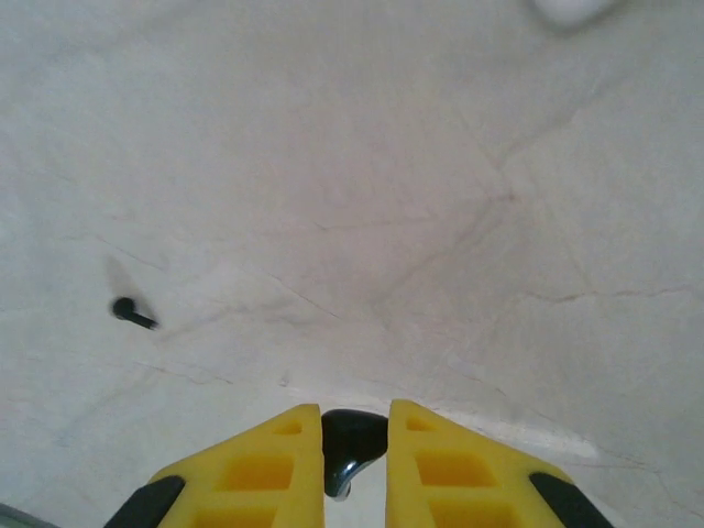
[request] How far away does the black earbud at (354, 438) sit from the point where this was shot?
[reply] 95 mm
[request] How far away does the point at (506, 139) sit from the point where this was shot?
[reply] 201 mm
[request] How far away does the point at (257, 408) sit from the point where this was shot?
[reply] 262 mm
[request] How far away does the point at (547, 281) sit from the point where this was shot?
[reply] 203 mm
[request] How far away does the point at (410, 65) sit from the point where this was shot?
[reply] 211 mm
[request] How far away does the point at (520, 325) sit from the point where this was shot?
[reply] 209 mm
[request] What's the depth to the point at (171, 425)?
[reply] 285 mm
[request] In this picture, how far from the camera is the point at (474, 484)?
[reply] 71 mm
